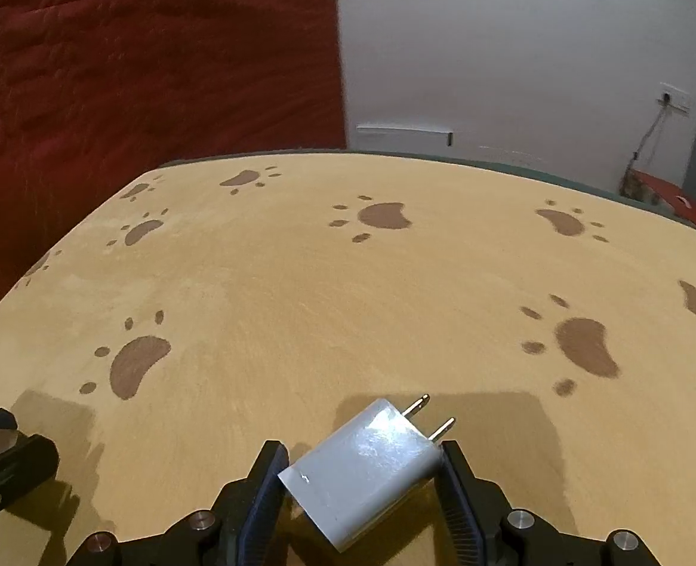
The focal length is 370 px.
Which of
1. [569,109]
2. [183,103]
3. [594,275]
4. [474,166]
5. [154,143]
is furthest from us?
[569,109]

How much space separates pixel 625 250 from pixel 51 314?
45.9cm

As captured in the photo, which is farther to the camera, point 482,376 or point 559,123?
point 559,123

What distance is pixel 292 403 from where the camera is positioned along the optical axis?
15.1 cm

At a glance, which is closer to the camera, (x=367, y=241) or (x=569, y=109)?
(x=367, y=241)

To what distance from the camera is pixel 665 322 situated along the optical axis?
0.172m

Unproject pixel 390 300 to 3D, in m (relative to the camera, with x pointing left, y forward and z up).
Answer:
(-0.023, 0.198, -0.009)

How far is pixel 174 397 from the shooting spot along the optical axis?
0.518ft

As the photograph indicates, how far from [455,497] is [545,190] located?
0.316 meters

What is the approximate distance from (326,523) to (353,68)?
5.321 ft

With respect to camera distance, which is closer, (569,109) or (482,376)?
(482,376)

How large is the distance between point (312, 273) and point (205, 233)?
11.5cm

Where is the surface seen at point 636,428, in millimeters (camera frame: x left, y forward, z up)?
(-135, 122, -60)

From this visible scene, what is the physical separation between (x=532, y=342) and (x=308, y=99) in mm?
1139

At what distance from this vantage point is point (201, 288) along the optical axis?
22.2 centimetres

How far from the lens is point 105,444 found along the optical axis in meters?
0.137

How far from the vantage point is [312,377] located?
6.37 inches

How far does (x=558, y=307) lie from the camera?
0.186 meters

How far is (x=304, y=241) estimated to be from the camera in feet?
0.825

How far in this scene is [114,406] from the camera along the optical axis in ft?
0.509

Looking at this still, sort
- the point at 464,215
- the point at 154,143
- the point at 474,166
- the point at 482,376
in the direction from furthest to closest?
1. the point at 154,143
2. the point at 474,166
3. the point at 464,215
4. the point at 482,376

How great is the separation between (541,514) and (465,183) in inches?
10.88

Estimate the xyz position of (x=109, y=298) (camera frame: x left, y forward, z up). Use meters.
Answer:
(0.174, 0.230, -0.003)
